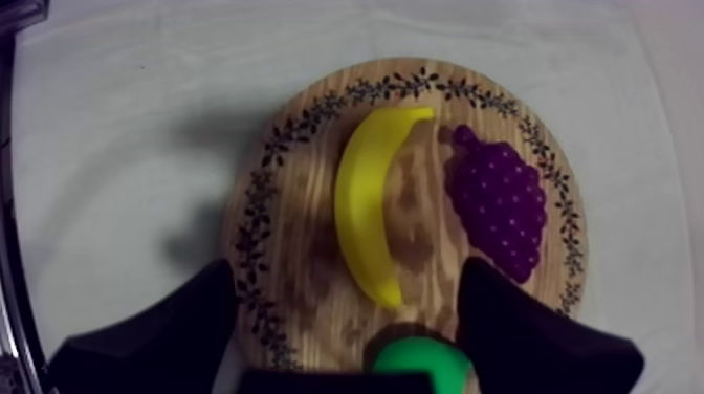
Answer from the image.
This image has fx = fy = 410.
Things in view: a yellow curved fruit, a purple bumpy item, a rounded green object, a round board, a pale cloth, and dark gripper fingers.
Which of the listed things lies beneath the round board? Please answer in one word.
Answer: Cloth
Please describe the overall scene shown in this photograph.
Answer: A round wooden board with a dark leafy pattern around its rim rests on a pale cloth. On it are a yellow banana, a purple bunch of grapes that appears to be a toy, and a rounded green object that is partly hidden. Dark gripper fingers extend into the view from the bottom of the image.
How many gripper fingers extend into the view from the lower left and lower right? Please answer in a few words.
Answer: Two gripper fingers
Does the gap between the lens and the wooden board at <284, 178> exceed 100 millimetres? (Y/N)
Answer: Y.
